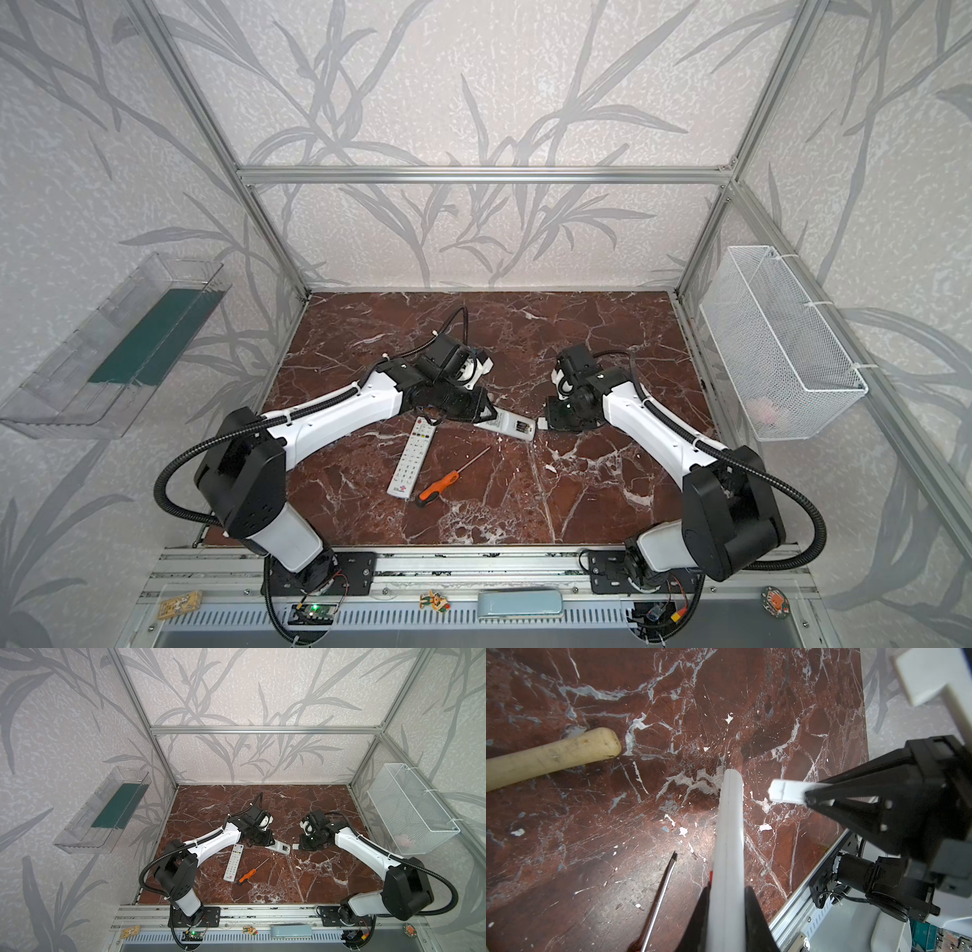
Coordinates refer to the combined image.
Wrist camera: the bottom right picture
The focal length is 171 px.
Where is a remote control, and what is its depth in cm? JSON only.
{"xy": [728, 858], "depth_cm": 9.2}
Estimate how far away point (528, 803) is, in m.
0.130
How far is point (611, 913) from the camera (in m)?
0.166
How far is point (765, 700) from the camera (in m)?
0.248
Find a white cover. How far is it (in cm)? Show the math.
Pixel: (785, 791)
Endpoints: (796, 804), (798, 781)
Span in the image = √((798 − 796)² + (804 − 781)²) = 23 px
Real span ≈ 2.3 cm
Distance from the camera = focal length × real span / span in the image = 171 × 2.3 / 23 = 17.1 cm
